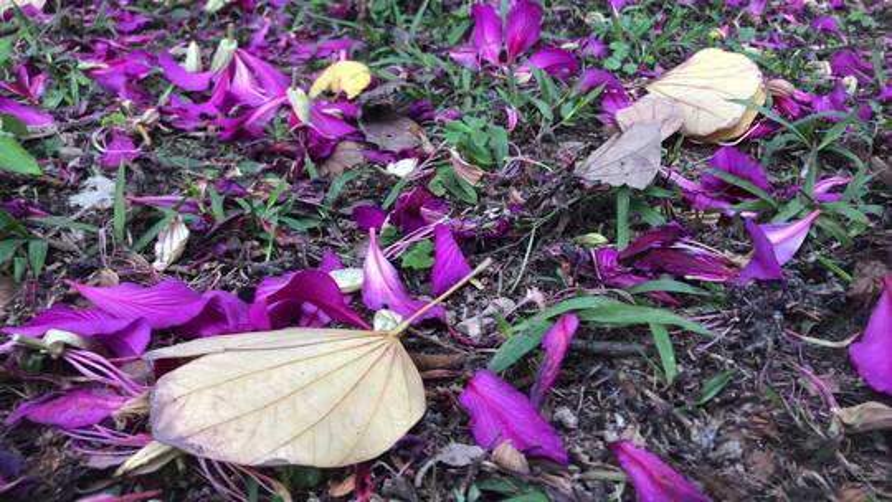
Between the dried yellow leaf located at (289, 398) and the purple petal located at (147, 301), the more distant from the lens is the purple petal.
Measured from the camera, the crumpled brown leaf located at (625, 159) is 463 mm away.
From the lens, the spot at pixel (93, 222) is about 490 mm away.
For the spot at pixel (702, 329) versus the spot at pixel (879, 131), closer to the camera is the spot at pixel (702, 329).
